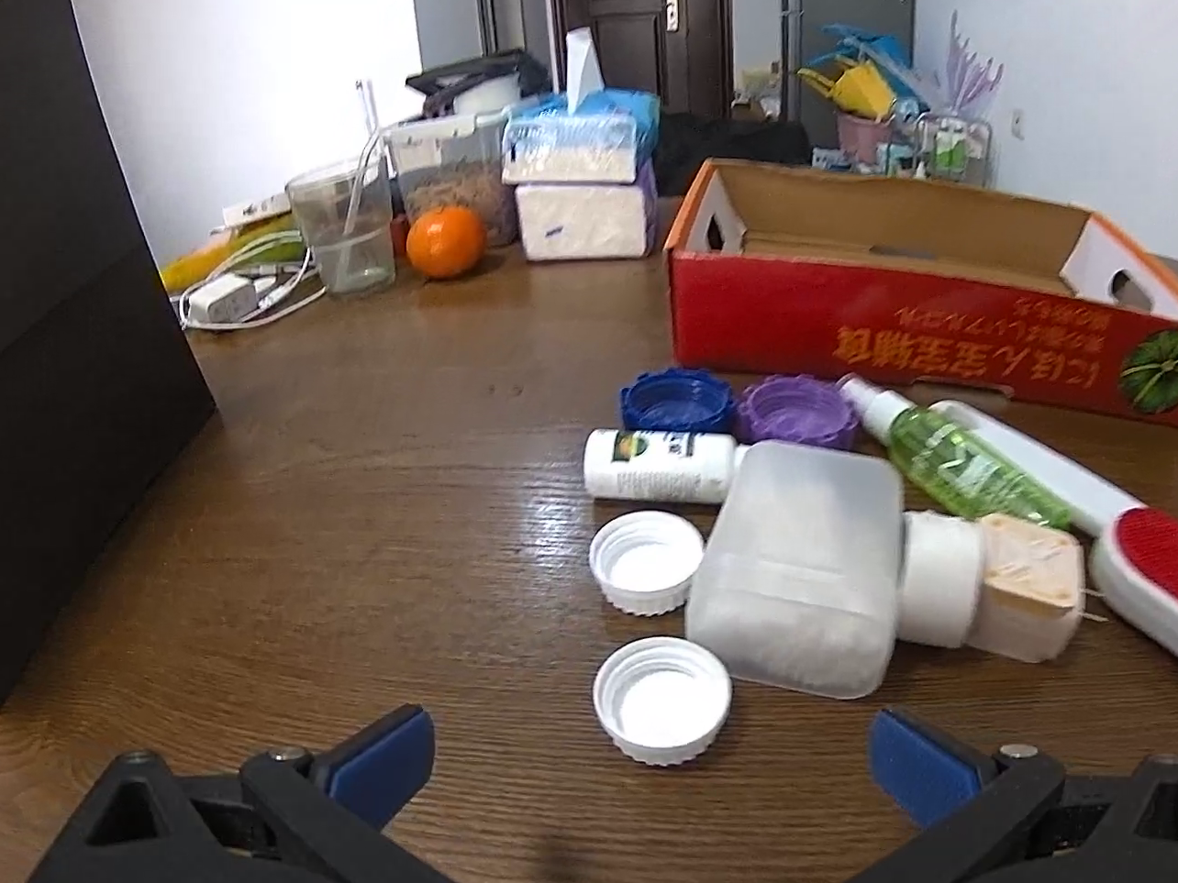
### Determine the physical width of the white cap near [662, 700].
Approximately 42 mm.

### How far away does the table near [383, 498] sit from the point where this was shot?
Approximately 307 mm.

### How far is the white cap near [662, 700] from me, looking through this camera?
Approximately 207 mm.

